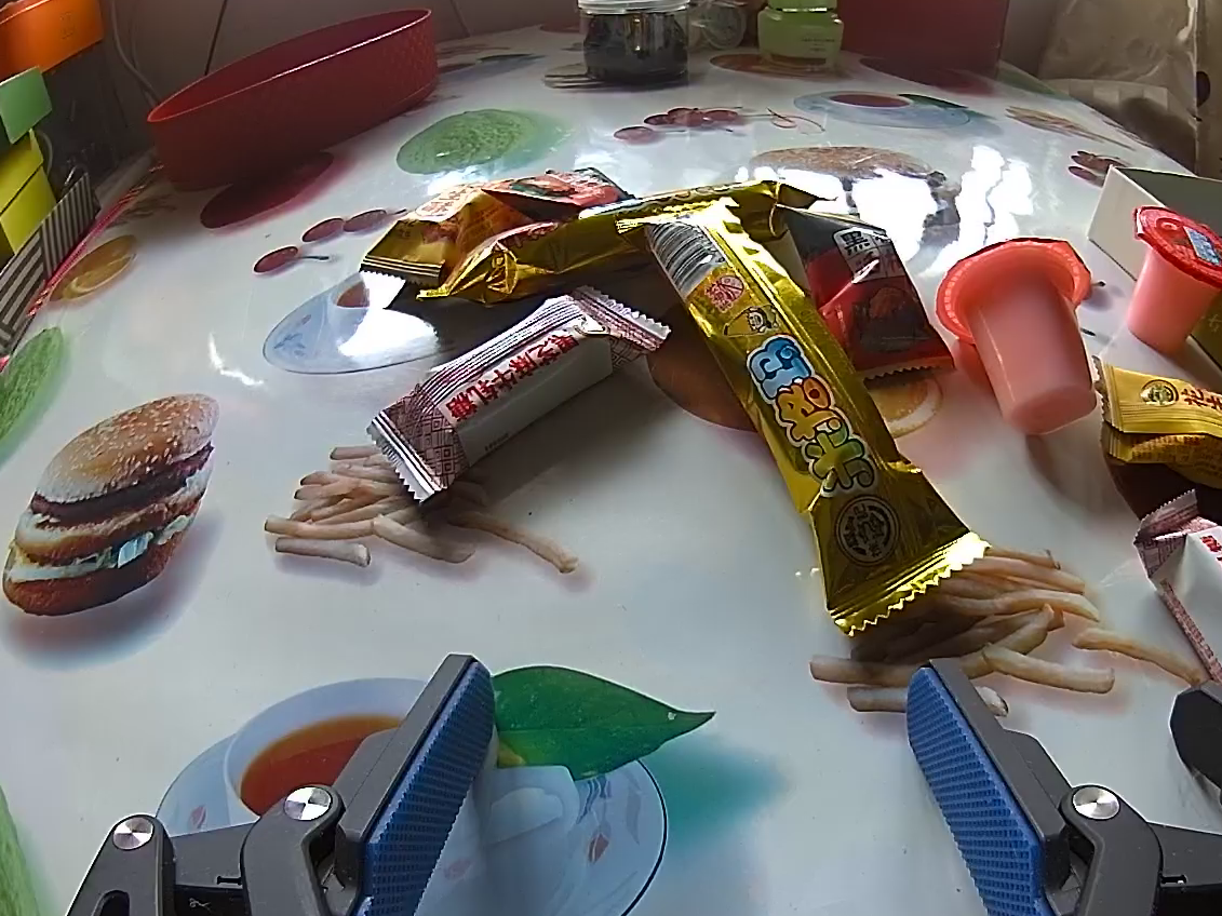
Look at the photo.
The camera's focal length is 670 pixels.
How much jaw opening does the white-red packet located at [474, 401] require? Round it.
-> 1 inch
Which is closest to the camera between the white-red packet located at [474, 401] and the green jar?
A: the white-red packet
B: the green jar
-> A
